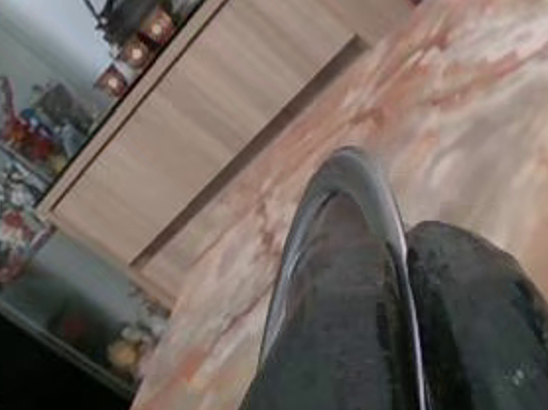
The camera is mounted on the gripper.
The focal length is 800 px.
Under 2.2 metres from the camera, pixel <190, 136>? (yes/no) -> Yes.
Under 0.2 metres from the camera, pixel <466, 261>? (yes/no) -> Yes.
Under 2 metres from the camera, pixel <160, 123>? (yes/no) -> Yes.
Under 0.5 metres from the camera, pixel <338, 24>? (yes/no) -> No.
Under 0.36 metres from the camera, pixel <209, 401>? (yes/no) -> No.
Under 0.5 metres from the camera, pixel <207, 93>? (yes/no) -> No.
